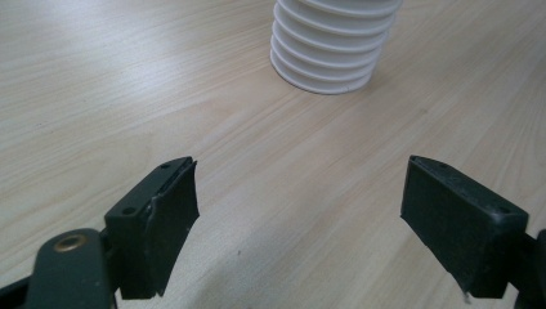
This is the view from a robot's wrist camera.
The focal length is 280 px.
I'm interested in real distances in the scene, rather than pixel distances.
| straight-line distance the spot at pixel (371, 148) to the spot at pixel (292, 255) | 0.091 metres. |
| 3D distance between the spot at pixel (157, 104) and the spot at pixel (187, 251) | 0.105 metres. |
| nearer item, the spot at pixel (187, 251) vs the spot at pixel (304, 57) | The spot at pixel (187, 251). |
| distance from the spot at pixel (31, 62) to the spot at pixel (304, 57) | 0.199 metres. |
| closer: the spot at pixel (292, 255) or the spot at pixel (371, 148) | The spot at pixel (292, 255). |
